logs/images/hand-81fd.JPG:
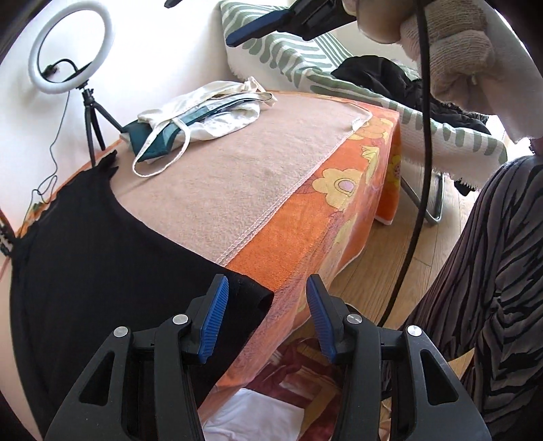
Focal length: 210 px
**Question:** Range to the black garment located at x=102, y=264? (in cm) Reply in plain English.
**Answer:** The black garment located at x=102, y=264 sits 15.2 cm from the camera.

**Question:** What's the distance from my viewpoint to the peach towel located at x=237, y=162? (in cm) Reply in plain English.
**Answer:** The peach towel located at x=237, y=162 has a depth from the camera of 24.2 cm.

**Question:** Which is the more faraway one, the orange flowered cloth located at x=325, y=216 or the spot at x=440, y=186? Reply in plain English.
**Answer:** As for the orange flowered cloth located at x=325, y=216 and the spot at x=440, y=186, the farther away is the spot at x=440, y=186.

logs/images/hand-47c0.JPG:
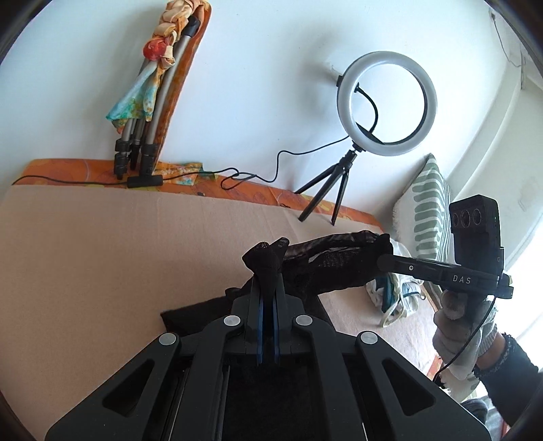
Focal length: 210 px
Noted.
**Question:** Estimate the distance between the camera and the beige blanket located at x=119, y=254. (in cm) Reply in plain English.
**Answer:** The depth of the beige blanket located at x=119, y=254 is 21.5 cm.

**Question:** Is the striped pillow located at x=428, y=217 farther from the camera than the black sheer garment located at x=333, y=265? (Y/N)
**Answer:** Y.

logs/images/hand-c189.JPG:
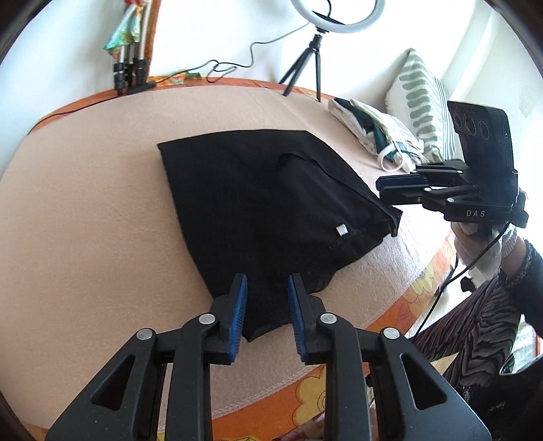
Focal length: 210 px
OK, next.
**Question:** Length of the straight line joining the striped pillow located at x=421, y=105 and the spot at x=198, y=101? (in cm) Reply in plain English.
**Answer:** Going straight from the striped pillow located at x=421, y=105 to the spot at x=198, y=101 covers 87.0 cm.

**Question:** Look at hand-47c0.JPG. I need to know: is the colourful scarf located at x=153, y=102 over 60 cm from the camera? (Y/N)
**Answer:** N.

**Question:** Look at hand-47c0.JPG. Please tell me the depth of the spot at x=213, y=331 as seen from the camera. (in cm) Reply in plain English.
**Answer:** The depth of the spot at x=213, y=331 is 7.1 cm.

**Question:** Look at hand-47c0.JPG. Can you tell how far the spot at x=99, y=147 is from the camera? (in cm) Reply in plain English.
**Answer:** The z-distance from the camera to the spot at x=99, y=147 is 29.6 cm.

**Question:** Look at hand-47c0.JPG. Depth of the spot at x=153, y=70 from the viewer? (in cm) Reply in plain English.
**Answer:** The estimated depth of the spot at x=153, y=70 from the camera is 19.8 cm.

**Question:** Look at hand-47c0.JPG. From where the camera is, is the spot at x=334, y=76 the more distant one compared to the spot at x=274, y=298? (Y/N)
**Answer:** Y.

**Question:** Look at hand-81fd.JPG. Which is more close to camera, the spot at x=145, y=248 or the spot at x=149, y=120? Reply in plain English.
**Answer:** In the depth comparison of the spot at x=145, y=248 and the spot at x=149, y=120, the closer one is the spot at x=145, y=248.

